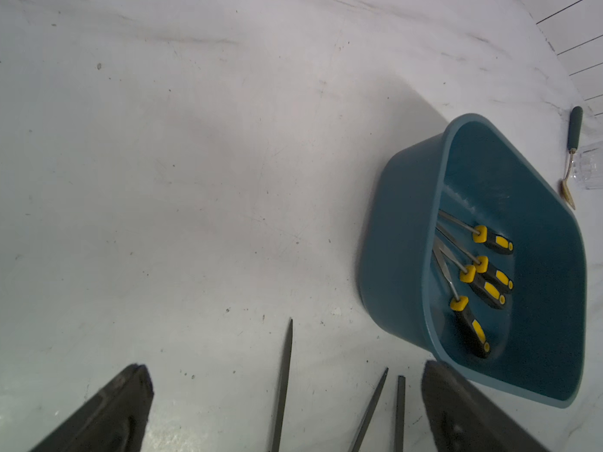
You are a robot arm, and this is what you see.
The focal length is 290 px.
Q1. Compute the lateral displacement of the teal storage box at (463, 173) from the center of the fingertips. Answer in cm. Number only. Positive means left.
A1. -16.7

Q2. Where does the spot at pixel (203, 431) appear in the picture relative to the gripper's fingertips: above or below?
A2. below

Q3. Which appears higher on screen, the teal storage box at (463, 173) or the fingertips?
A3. the teal storage box at (463, 173)

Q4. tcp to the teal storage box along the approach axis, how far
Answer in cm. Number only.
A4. 18.2

